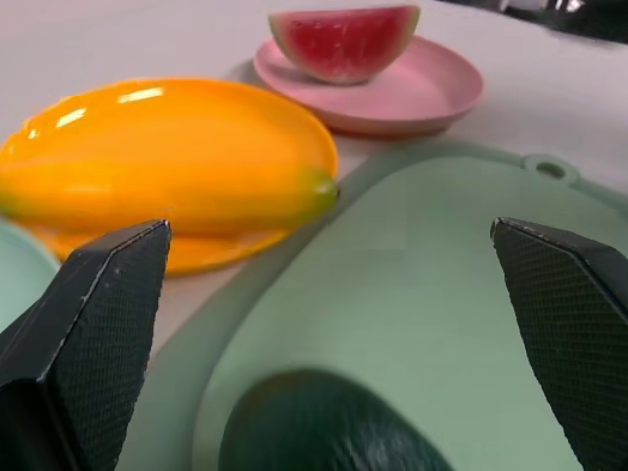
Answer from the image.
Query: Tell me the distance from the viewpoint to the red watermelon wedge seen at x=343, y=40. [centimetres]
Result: About 37.8cm from the camera.
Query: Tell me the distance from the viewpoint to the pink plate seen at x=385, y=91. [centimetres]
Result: About 40.4cm from the camera.
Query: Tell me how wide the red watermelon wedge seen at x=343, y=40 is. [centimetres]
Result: Probably around 5.9cm.
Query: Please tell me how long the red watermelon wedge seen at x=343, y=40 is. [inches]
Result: around 4.2in
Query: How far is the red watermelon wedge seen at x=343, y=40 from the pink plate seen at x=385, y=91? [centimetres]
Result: That's roughly 5.9cm.
